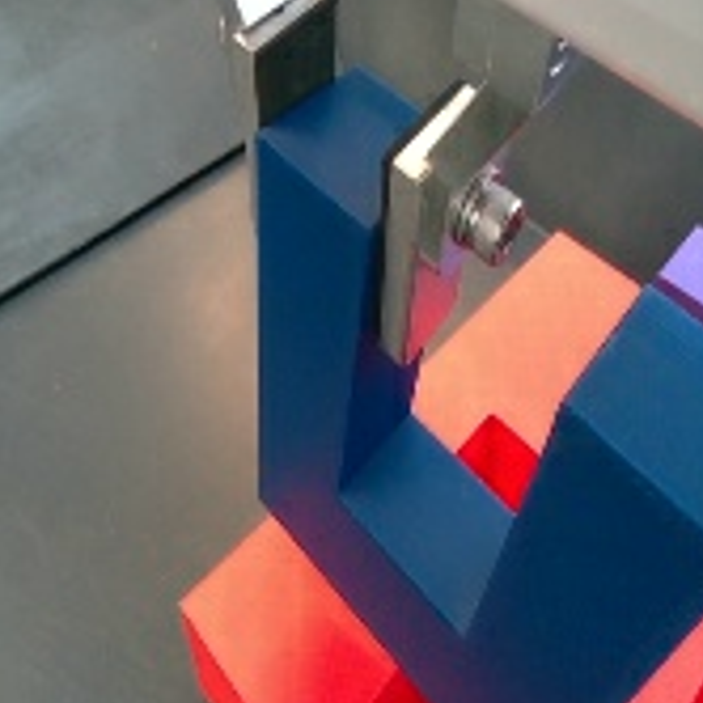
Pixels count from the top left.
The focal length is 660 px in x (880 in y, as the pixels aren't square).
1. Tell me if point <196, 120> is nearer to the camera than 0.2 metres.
No
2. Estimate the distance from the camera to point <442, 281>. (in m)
0.133 metres
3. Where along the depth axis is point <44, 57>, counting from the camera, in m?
0.398 metres
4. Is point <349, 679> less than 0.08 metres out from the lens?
No
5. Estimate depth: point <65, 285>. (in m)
0.385 metres
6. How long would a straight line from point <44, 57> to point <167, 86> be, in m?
0.076 metres
